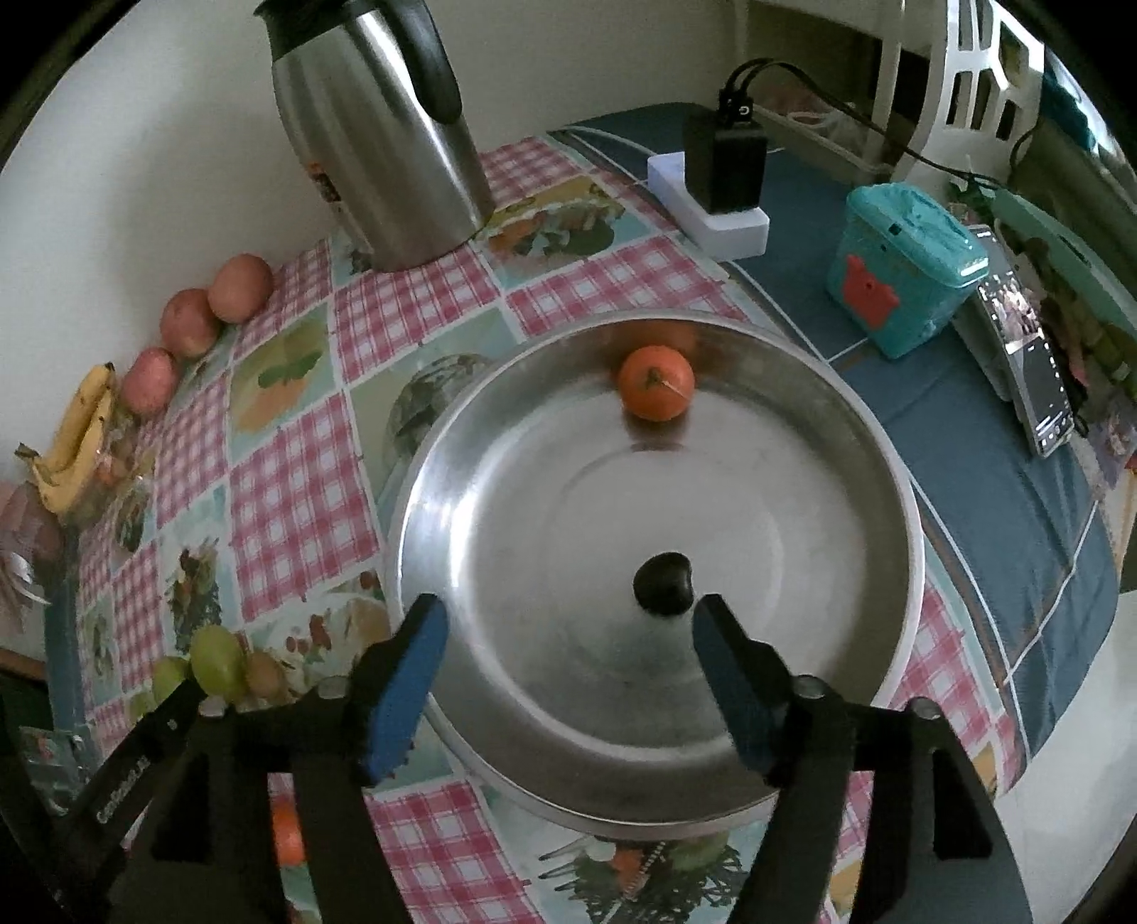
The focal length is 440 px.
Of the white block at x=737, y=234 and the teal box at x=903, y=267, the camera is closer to the teal box.
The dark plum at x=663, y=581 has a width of 2.5cm.
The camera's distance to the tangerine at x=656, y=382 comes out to 19.2cm.
